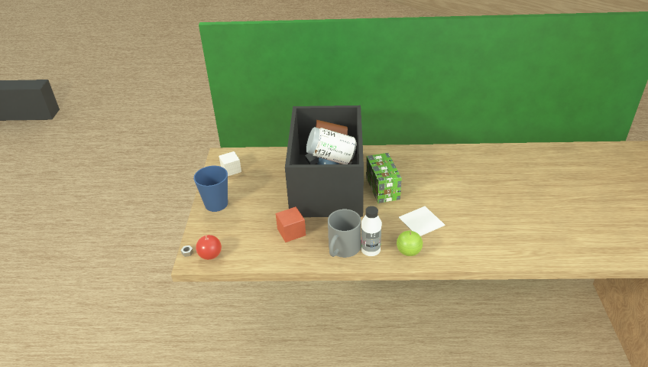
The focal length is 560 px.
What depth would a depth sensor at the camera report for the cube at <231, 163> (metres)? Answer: 1.66 metres
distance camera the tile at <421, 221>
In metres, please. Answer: 1.50 metres
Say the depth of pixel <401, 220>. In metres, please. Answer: 1.50 metres
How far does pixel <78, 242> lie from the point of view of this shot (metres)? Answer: 2.46 metres
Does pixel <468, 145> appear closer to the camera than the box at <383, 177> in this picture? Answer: nope
